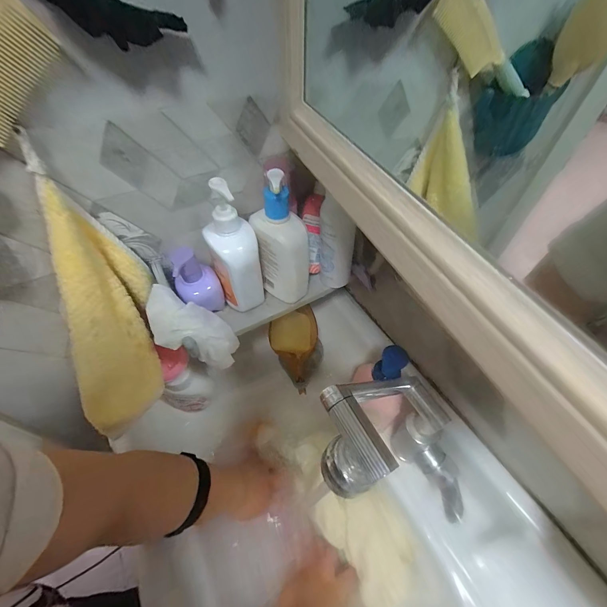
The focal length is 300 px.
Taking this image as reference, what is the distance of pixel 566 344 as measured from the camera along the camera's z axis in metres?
0.126

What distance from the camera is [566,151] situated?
522 millimetres

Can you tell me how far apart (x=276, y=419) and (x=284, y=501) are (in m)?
0.129

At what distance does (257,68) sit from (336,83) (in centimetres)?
12.0

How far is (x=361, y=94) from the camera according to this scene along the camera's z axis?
1.204 ft

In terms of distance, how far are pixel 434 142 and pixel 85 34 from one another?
403mm

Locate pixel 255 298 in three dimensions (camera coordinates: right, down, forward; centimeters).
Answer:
(-7.1, -0.7, 44.7)

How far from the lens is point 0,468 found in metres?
0.205

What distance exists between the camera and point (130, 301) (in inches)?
14.54

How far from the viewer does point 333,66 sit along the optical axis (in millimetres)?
325

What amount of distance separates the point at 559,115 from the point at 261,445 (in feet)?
2.410

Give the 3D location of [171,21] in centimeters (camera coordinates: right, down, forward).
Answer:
(-11.7, -24.9, 26.8)

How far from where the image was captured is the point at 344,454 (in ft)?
0.842

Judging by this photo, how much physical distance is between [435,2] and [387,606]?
0.725 metres

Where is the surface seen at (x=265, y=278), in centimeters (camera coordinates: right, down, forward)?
(-5.6, -3.7, 45.2)

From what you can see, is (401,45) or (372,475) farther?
(401,45)

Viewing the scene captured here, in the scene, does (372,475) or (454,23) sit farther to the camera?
(454,23)

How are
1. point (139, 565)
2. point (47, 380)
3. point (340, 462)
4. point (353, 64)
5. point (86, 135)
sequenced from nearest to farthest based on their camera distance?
1. point (340, 462)
2. point (86, 135)
3. point (353, 64)
4. point (139, 565)
5. point (47, 380)

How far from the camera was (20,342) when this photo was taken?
1.335 ft

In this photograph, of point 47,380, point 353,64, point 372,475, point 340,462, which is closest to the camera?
point 372,475

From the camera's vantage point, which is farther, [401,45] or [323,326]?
[323,326]

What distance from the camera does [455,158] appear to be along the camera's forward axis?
16.63 inches

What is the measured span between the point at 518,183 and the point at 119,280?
68.3 centimetres
